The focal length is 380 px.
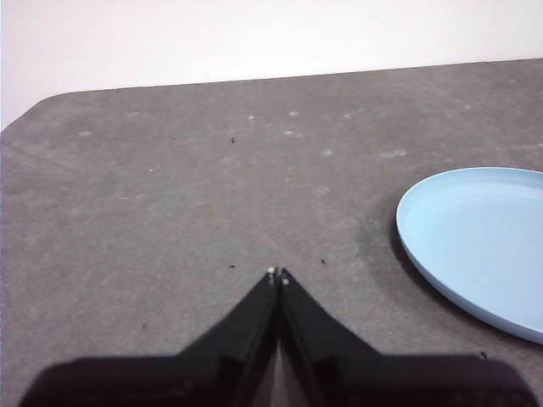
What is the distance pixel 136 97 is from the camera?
687mm

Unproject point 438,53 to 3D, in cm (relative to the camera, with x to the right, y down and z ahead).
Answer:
(31.9, -30.0, 77.2)

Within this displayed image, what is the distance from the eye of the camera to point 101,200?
403 mm

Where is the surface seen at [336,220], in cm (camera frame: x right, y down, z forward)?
(5.5, 1.6, 36.0)

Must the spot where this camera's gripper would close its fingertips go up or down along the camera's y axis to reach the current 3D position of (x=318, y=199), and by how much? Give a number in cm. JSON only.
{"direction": "up", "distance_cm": 3.1}

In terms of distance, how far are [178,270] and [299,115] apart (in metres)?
0.35

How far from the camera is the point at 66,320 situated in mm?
273

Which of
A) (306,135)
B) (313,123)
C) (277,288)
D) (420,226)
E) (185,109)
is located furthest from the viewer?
(185,109)

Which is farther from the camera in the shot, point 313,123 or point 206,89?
point 206,89

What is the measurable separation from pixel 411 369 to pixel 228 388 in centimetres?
2.8

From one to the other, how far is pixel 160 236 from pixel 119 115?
1.141 feet

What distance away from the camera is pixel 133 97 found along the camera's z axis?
2.272 ft

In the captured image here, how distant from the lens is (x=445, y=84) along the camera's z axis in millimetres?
676

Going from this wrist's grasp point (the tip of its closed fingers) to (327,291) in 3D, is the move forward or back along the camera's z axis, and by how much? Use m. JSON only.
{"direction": "forward", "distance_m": 0.154}

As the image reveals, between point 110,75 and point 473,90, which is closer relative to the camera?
point 473,90

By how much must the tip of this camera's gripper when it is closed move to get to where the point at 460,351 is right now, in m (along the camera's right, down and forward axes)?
(0.114, 0.065, 0.109)

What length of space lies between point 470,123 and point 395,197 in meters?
0.23

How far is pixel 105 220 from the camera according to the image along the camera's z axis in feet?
1.22

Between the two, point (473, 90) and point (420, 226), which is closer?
point (420, 226)

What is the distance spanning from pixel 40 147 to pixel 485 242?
0.54 metres

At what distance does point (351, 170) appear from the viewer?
0.44m

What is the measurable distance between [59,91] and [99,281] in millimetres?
575

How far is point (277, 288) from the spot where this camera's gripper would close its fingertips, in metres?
0.02

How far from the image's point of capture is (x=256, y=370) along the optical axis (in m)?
0.09

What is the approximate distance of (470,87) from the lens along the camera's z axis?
2.157ft

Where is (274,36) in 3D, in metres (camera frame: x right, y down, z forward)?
(-0.006, -0.314, 0.721)

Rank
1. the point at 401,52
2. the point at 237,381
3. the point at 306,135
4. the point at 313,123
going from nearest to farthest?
1. the point at 237,381
2. the point at 306,135
3. the point at 313,123
4. the point at 401,52
